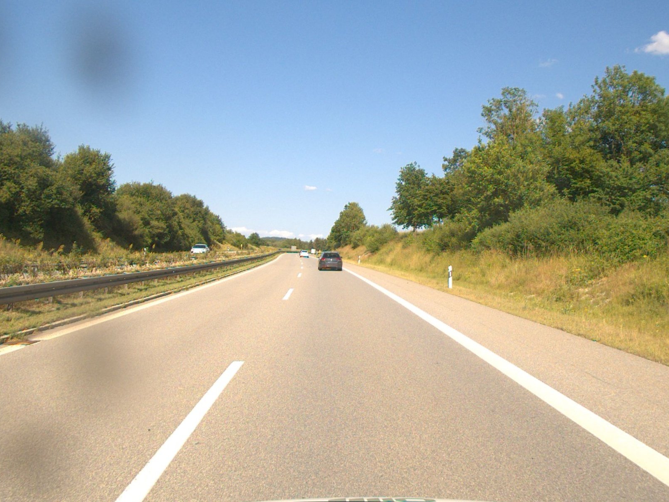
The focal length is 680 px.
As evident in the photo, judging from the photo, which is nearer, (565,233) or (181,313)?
(181,313)

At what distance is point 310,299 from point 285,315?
4.94 m

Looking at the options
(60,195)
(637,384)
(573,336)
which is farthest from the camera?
(60,195)

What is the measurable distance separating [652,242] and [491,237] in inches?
696

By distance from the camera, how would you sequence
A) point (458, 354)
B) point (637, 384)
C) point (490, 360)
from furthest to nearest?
point (458, 354) > point (490, 360) > point (637, 384)

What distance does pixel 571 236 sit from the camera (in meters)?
31.2

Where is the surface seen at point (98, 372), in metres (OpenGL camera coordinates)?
(-2.96, -1.45, -8.53)

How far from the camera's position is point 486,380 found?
26.1 feet

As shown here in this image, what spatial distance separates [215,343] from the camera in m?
11.0

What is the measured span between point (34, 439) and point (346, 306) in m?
13.1

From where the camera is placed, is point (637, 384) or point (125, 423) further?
point (637, 384)

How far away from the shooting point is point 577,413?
633 centimetres

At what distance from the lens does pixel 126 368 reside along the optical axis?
8701 millimetres

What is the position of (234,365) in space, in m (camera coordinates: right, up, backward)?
(-1.31, -1.44, -8.93)

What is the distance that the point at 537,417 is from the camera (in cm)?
620

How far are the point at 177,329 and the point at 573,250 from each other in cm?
2192

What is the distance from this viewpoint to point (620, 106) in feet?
193

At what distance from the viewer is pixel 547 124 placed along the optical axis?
214ft

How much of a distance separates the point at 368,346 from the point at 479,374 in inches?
105

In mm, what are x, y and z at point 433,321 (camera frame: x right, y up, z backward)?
(2124, -1446, -14382)

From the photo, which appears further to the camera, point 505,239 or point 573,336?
point 505,239

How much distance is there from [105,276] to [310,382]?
1179 centimetres

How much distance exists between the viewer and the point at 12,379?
808cm
